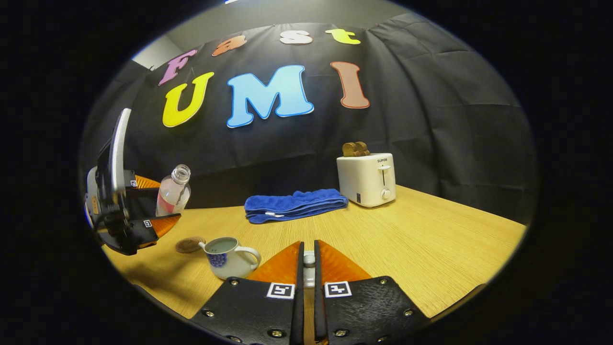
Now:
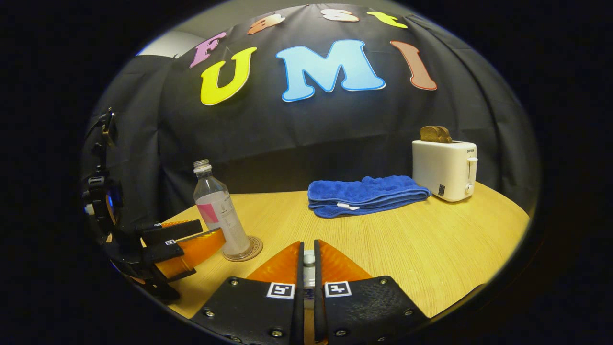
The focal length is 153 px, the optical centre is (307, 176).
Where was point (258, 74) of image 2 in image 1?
[211, 100]
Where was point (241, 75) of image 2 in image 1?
[196, 101]
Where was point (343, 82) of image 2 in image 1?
[277, 109]
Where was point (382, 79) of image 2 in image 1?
[312, 104]
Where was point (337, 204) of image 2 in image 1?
[265, 213]
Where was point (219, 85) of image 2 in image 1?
[178, 108]
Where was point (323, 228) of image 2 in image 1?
[251, 232]
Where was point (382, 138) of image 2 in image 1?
[310, 157]
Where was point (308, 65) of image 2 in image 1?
[251, 93]
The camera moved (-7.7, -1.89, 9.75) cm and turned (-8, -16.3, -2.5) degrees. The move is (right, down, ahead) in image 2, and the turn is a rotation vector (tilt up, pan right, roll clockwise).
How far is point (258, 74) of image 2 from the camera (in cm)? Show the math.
In image 1: (211, 100)
Lens distortion: too large to triangulate
Estimated depth: about 49.9 cm
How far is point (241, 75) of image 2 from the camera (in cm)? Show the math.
In image 1: (196, 101)
Lens distortion: too large to triangulate
Estimated depth: about 49.2 cm
